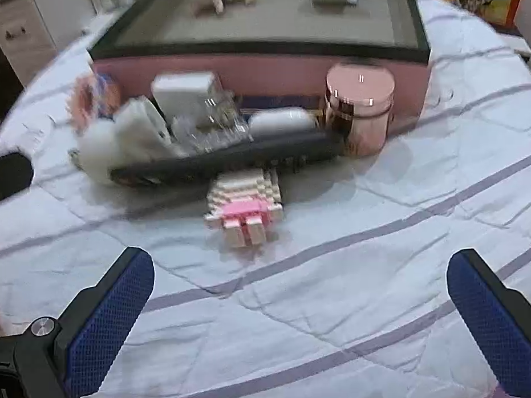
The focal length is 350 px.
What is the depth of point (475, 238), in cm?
18.9
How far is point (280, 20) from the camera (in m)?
0.36
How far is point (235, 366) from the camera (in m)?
0.15
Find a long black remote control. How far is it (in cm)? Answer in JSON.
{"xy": [225, 161], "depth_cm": 20.5}
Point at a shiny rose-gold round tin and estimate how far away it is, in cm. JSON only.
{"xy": [357, 109], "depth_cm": 20.9}
